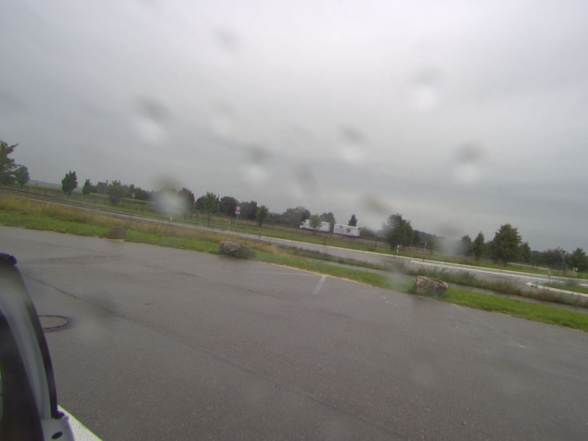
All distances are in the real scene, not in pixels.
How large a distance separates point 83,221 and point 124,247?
5896mm

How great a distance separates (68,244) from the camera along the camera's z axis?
11009mm

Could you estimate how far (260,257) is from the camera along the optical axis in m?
13.3

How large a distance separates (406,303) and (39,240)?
34.3 feet

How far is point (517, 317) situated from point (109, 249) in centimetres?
1098

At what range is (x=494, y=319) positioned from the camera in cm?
726

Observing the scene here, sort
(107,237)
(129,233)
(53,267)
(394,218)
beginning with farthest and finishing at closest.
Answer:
(394,218)
(129,233)
(107,237)
(53,267)

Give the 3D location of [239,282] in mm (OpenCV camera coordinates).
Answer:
(-1215, 1362, 8264)

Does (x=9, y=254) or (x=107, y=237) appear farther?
(x=107, y=237)

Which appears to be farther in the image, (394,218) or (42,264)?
(394,218)

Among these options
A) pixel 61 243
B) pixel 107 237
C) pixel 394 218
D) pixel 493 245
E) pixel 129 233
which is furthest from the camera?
pixel 493 245

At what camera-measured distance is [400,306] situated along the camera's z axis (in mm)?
7576

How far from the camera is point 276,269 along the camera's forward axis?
35.9ft

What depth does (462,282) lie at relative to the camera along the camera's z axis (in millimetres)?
21379

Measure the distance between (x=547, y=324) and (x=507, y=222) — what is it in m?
47.0

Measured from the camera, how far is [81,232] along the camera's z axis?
13.7 metres

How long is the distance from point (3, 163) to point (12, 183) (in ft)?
9.45

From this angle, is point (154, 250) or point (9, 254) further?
point (154, 250)

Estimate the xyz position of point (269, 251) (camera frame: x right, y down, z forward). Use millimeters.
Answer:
(-1090, 1368, 16455)

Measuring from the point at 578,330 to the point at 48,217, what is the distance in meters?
18.5

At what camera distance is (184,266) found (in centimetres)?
970

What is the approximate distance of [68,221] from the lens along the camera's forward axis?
1590 cm

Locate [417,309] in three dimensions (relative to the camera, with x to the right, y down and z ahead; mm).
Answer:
(2618, 1821, 7490)
